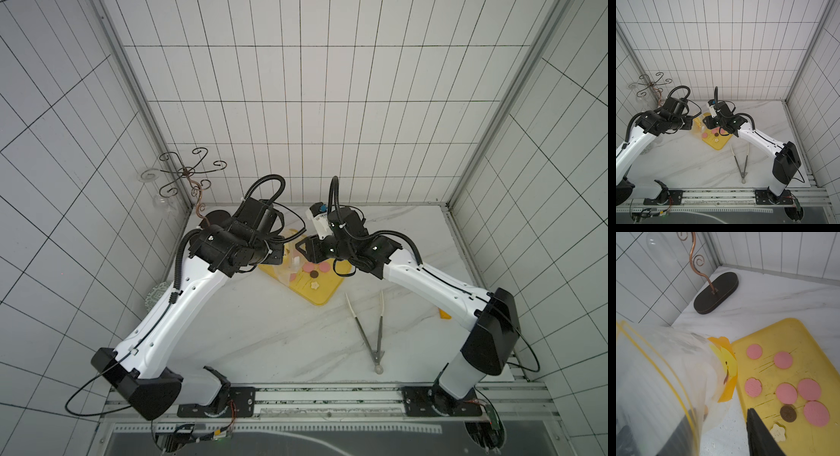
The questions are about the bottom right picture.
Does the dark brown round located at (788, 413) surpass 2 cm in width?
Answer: Yes
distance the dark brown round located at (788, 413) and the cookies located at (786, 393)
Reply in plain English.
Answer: Between the dark brown round located at (788, 413) and the cookies located at (786, 393), the distance is 4 cm.
